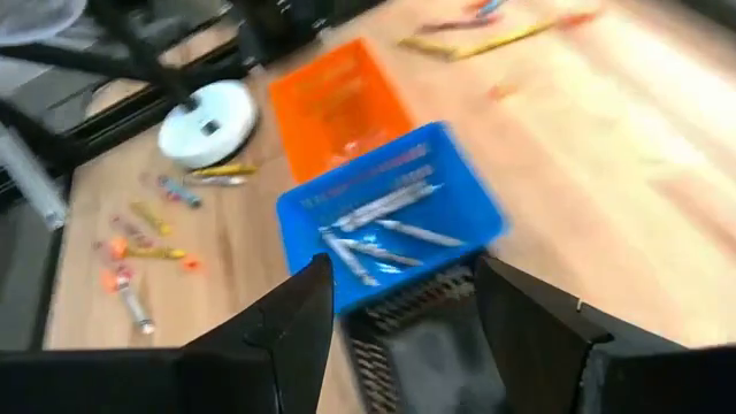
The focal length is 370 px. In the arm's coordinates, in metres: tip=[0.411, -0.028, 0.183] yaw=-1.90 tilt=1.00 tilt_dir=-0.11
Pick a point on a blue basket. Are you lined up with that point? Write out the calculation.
Blue basket: at (458, 213)
Spot straight below the gripper: (476, 379)
Error right in the picture ≈ 0.005 m (measured in the arm's xy plane; from this camera angle, the point appears left of the landing spot)
Error up in the picture ≈ 0.128 m
Picture right, in the arm's axes = (cos(yaw), sin(yaw)) = (cos(-1.90), sin(-1.90)) = (-0.323, -0.946)
Picture up, in the arm's axes = (-sin(yaw), cos(yaw)) = (0.946, -0.323)
Move = error right × picture right + error up × picture up = 0.005 × (-0.323, -0.946) + 0.128 × (0.946, -0.323) = (0.119, -0.046) m
Target = tip + move = (0.411, -0.028) + (0.119, -0.046) = (0.530, -0.074) m
Distance to move = √(0.119² + (-0.046)²) = 0.128 m
Lined up (within 0.02 m)? 0.128 ≥ 0.02, so no
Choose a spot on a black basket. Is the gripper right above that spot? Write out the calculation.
Black basket: at (426, 369)
Spot straight below the gripper: (476, 379)
Error right in the picture ≈ -0.034 m
Error up in the picture ≈ 0.009 m
Picture right, in the arm's axes = (cos(yaw), sin(yaw)) = (cos(-1.90), sin(-1.90)) = (-0.323, -0.946)
Picture up, in the arm's axes = (-sin(yaw), cos(yaw)) = (0.946, -0.323)
Move = error right × picture right + error up × picture up = -0.034 × (-0.323, -0.946) + 0.009 × (0.946, -0.323) = (0.019, 0.029) m
Target = tip + move = (0.411, -0.028) + (0.019, 0.029) = (0.430, 0.001) m
Distance to move = √(0.019² + 0.029²) = 0.035 m
Lined up (within 0.02 m)? 0.035 ≥ 0.02, so no
